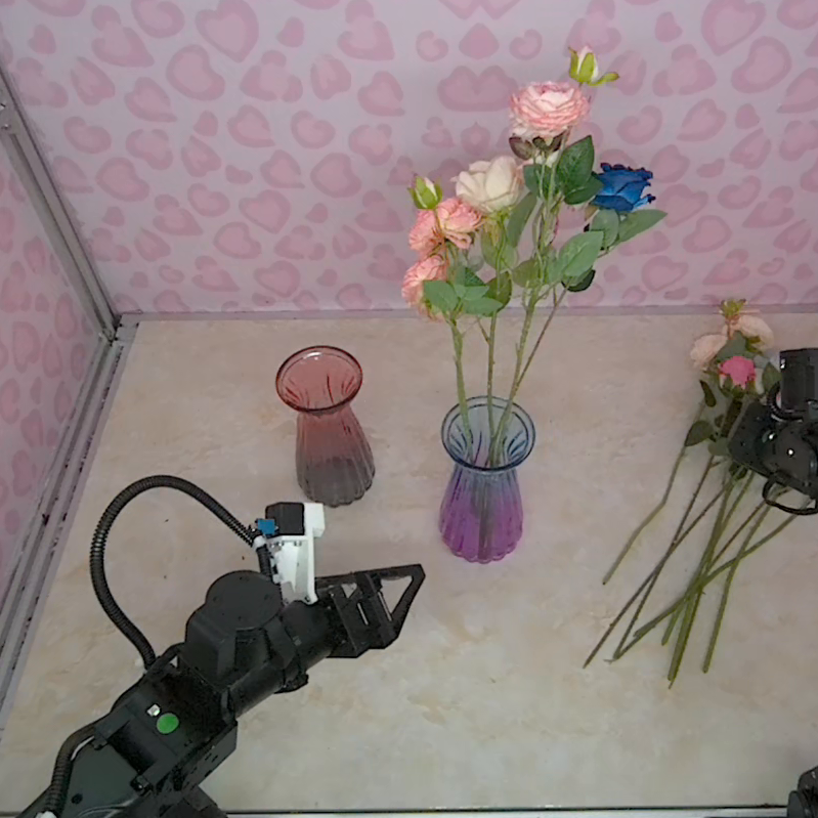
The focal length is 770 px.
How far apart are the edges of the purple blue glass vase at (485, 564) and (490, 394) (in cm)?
23.6
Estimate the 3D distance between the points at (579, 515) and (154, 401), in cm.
64.3
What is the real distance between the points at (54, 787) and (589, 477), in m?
0.718
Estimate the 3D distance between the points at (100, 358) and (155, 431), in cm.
23.5
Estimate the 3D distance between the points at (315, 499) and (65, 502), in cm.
35.2
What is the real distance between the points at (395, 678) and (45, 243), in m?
0.781
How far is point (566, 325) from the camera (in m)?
1.253
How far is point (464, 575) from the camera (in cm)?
94.9
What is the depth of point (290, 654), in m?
0.644
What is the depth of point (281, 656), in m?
0.590
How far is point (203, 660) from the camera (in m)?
0.571
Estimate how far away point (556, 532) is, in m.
0.980
